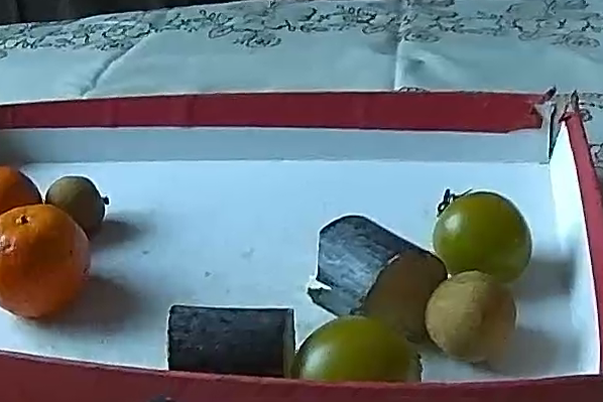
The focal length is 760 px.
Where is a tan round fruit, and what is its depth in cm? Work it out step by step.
Location: (470, 317)
Endpoints: (454, 357), (488, 274)
Apparent span = sqrt((488 - 454)**2 + (357 - 274)**2) = 90 px
Actual span ~ 2.8 cm
Depth = focal length * actual span / apparent span = 760 * 2.8 / 90 = 23.6 cm
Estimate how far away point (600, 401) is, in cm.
19.2
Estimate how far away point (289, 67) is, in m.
0.500
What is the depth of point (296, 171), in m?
0.357
